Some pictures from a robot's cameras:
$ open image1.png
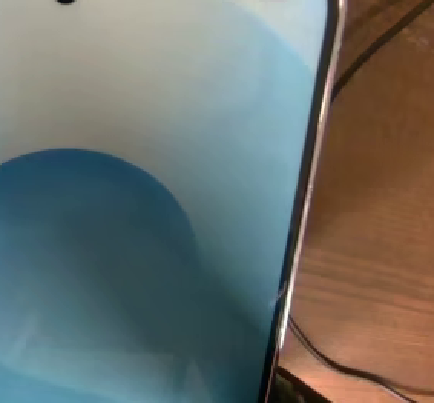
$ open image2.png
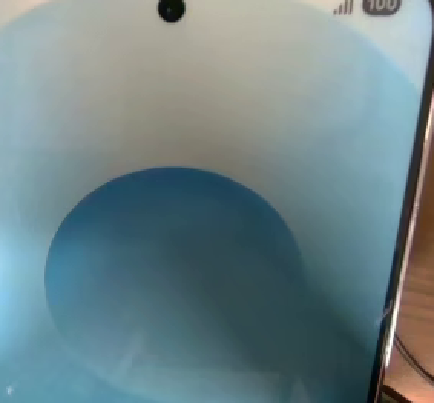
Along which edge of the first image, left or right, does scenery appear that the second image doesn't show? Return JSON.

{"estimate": "right"}

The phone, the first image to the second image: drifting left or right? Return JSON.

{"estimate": "right"}

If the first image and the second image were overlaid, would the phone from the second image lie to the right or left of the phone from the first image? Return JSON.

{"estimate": "right"}

